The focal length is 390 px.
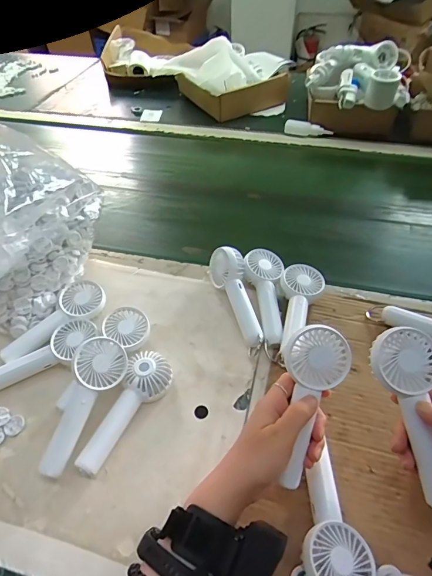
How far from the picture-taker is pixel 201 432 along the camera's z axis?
420 millimetres

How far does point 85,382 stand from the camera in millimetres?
410

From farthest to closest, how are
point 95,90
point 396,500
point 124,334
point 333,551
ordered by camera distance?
point 95,90 > point 124,334 > point 396,500 > point 333,551

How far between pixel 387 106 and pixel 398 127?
7.9 centimetres

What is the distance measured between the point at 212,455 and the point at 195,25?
2.496 metres

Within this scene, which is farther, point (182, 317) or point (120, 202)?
point (120, 202)

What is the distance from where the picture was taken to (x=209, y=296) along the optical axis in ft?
1.794

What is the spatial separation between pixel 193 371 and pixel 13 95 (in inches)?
40.23

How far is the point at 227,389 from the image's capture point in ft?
1.486

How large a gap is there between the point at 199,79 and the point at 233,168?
0.683 feet

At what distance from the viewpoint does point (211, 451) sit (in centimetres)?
40.4

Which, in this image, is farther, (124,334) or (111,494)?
(124,334)

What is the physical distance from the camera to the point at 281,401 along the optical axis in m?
0.351

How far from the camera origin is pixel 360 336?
1.616 feet

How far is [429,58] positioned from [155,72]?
2.087 ft

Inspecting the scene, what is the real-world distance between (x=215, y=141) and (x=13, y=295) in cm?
56.8

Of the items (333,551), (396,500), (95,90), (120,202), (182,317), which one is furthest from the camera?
(95,90)

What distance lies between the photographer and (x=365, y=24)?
82.32 inches

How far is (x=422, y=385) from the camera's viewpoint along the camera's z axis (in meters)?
0.328

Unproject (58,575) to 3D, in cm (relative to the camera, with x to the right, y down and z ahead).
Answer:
(-13.8, 25.2, 34.1)

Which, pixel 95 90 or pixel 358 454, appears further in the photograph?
pixel 95 90

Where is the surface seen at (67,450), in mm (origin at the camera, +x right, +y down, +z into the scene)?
(-150, 164, 392)

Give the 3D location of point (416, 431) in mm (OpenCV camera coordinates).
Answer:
(167, 119, 323)
